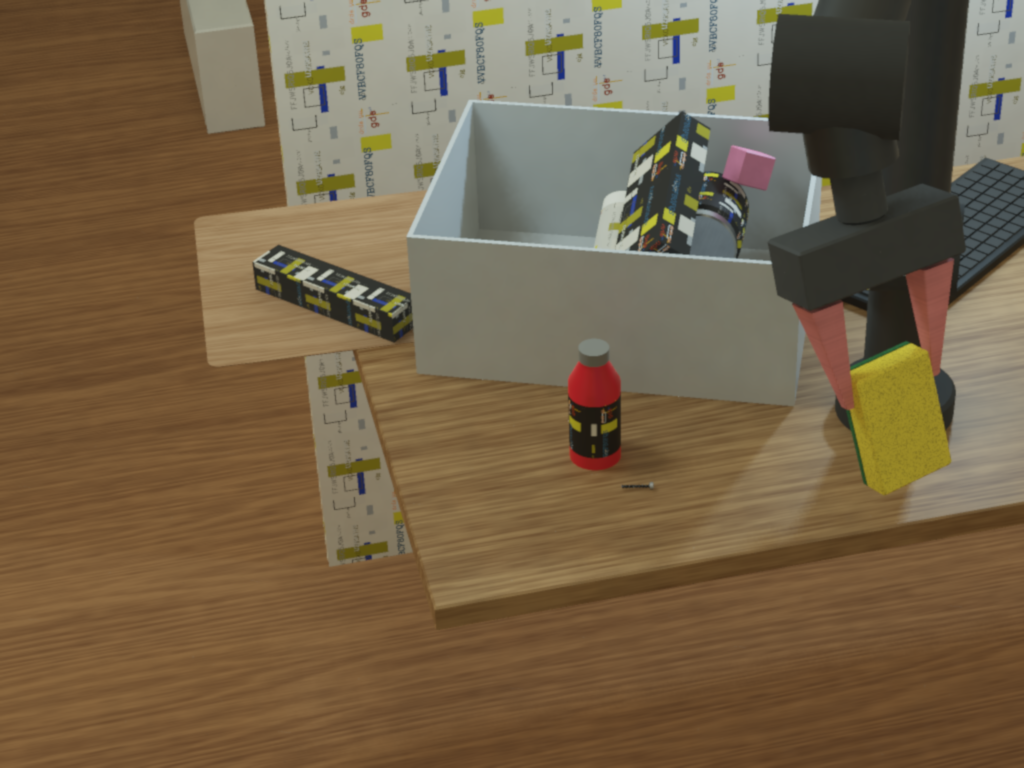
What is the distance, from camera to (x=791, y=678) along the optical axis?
114.04 inches

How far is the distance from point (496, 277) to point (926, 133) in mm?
461

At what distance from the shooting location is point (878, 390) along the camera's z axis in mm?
1671

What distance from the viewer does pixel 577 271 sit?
2101 mm

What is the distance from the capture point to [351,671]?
2.940 meters

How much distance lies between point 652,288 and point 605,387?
136mm

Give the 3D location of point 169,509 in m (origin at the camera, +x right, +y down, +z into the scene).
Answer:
(-0.535, 0.196, 3.254)

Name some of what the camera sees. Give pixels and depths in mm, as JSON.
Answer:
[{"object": "box", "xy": [334, 292], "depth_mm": 2281}, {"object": "block", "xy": [749, 168], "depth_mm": 2257}]

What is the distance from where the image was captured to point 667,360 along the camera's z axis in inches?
84.33

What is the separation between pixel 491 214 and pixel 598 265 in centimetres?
36.7

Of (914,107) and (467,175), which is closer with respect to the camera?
(914,107)

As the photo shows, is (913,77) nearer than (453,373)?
Yes

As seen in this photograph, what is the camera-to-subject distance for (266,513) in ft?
10.620

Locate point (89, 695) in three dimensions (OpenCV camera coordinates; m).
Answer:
(-0.592, 0.437, 2.918)

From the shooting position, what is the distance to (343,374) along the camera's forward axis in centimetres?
293.7

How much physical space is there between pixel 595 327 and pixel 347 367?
0.857m

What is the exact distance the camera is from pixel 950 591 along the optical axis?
3.033 m

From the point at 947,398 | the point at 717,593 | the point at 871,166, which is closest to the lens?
the point at 871,166
